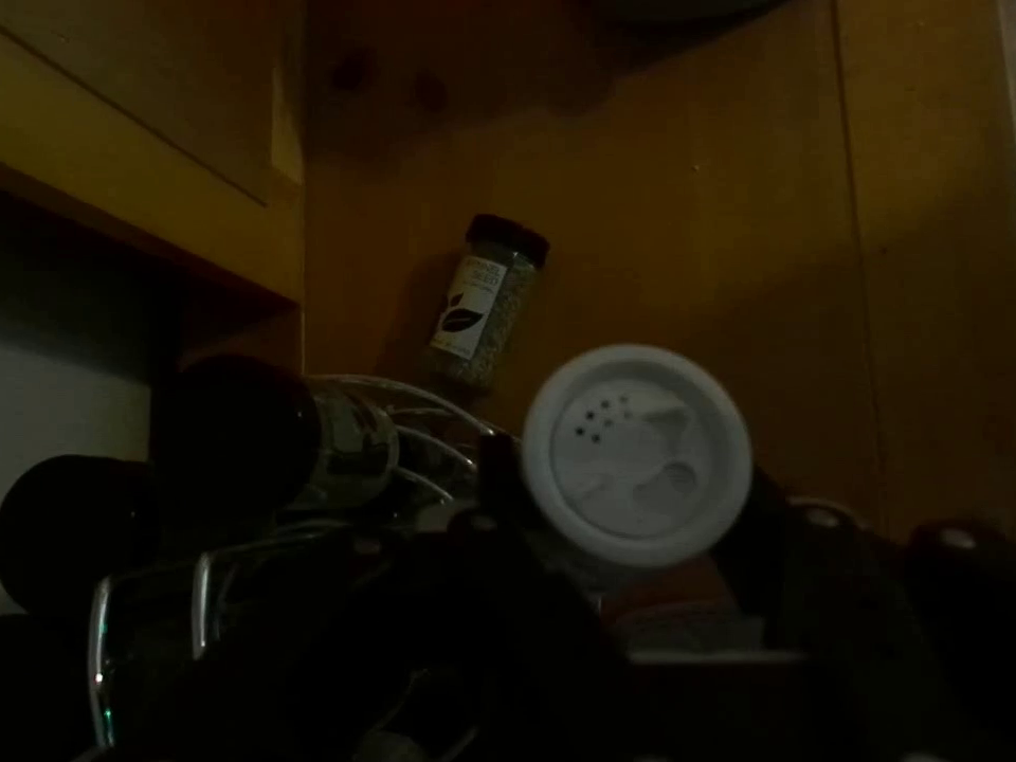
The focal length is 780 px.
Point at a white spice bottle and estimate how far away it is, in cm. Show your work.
Pixel: (503, 260)
Endpoints: (450, 381), (516, 223)
Size in the image = sqrt((516 - 450)^2 + (381 - 223)^2) = 171 px
Real size: about 8.9 cm
Distance from the camera = focal length * real size / size in the image = 780 * 8.9 / 171 = 40.6 cm
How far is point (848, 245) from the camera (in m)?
0.40
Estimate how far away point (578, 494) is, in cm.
14.4
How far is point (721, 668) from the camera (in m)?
0.10
